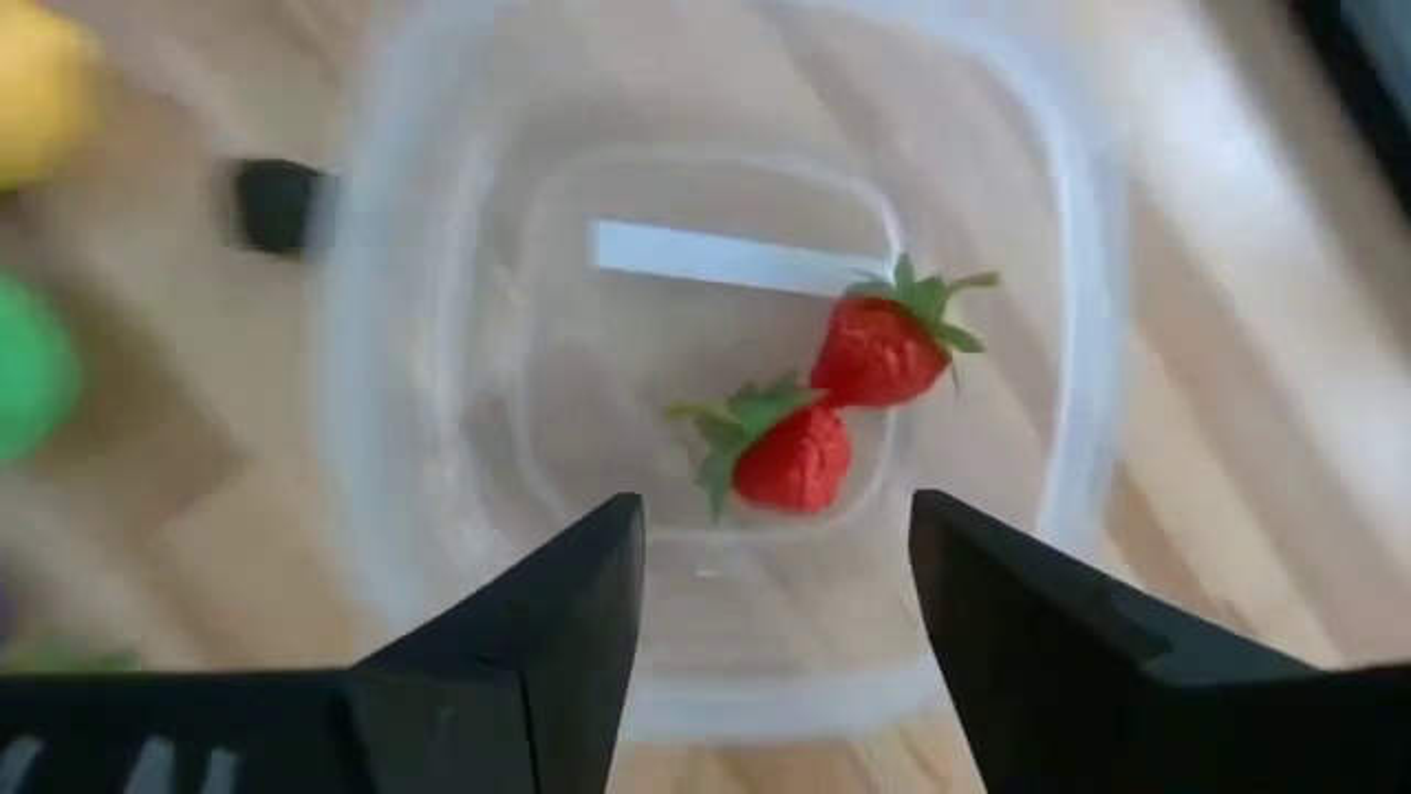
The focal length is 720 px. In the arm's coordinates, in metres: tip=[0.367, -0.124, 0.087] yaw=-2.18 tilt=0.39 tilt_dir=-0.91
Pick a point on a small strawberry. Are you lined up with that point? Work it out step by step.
Small strawberry: pixel (777, 433)
Going straight down, the gripper lands at: (719, 476)
Offset right in the image: about 0.014 m
Offset up in the image: about 0.012 m
Image right, in the arm's axes = (cos(yaw), sin(yaw)) = (cos(-2.18), sin(-2.18)) = (-0.572, -0.820)
Image up, in the arm's axes = (-sin(yaw), cos(yaw)) = (0.820, -0.572)
Move = offset right * image right + offset up * image up = 0.014 * (-0.572, -0.820) + 0.012 * (0.820, -0.572) = (0.002, -0.018) m
New position = tip + move = (0.367, -0.124) + (0.002, -0.018) = (0.369, -0.142) m
Distance to move = sqrt(0.002^2 + (-0.018)^2) = 0.018 m
Lined up (within 0.02 m)? 0.018 < 0.02, so yes
